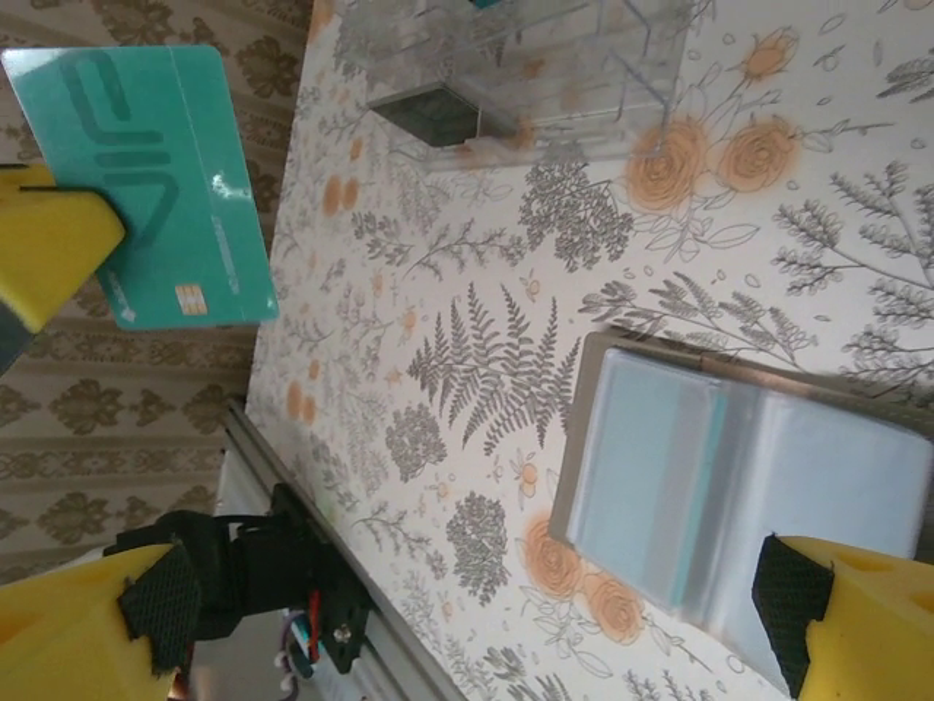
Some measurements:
Should the TCP slide left or right to align with the card holder near 745,488? -> Right
Should the TCP slide left or right to align with the green card near 161,181? -> Left
How far should I advance the hand so its fingertips are level with the card holder near 745,488? -> Roughly 3.7 inches
Need the vertical delta between the gripper's pointing axis and the green card near 161,181 in end-effector coordinates. -> Up by 1.8 inches
